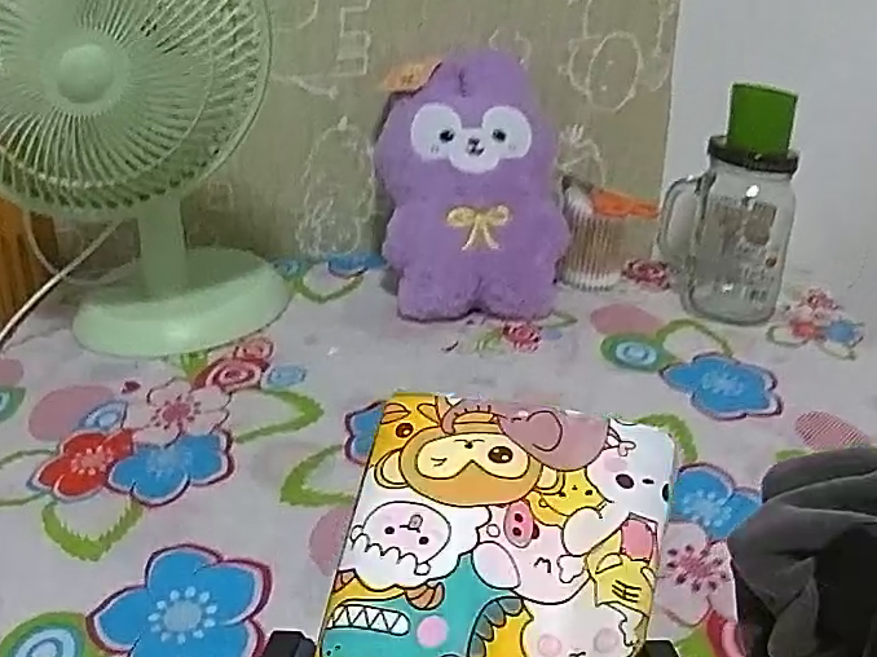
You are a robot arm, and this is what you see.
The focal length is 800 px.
Measured along the camera's axes, the move that sends the green desk fan at (109, 114) to where the yellow cartoon-print tissue pack at (497, 567) is comes to 8.4 inches right, 8.3 inches down and 11.3 inches back.
Horizontal move in the image needed to bring the green desk fan to the purple plush toy: right.
Vertical direction in the photo, the yellow cartoon-print tissue pack to the purple plush toy: up.
With the yellow cartoon-print tissue pack as reference, camera depth of the purple plush toy: farther.
